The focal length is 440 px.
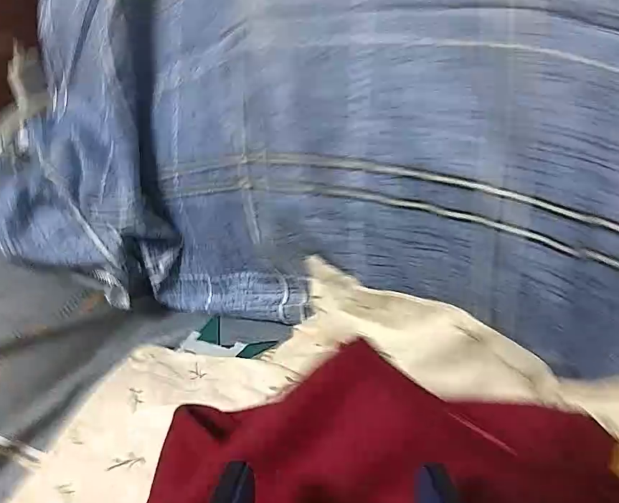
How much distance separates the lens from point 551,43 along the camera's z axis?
6.33 inches

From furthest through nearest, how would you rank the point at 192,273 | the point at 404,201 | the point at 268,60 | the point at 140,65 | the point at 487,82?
the point at 192,273 > the point at 140,65 > the point at 268,60 > the point at 404,201 > the point at 487,82

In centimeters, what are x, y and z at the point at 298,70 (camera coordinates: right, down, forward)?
(-0.7, -10.3, 23.7)

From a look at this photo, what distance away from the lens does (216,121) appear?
28.2cm

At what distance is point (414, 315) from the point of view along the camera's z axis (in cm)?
22.9

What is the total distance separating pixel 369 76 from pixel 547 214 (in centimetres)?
11.0

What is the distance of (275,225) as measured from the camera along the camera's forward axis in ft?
0.899

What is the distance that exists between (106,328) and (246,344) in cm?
11.9

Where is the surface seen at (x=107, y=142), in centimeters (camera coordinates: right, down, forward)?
(-16.3, -9.7, 33.2)

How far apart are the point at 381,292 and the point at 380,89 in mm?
109

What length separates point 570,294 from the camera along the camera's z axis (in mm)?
179

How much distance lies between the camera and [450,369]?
8.15 inches

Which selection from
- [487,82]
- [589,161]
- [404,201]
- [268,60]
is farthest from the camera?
[268,60]

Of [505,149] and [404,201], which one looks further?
[404,201]

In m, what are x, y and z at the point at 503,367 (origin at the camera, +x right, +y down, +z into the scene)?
(0.096, 0.054, 0.198)

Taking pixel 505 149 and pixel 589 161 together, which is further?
pixel 505 149

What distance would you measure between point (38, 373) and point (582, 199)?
35.4 cm

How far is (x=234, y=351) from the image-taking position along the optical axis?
286 mm

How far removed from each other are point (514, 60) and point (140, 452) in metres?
0.269

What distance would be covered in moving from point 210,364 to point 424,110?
188 mm

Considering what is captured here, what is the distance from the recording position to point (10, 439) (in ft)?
0.806

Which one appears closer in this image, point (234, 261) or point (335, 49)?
point (335, 49)

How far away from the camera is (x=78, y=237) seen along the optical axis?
31.7 cm
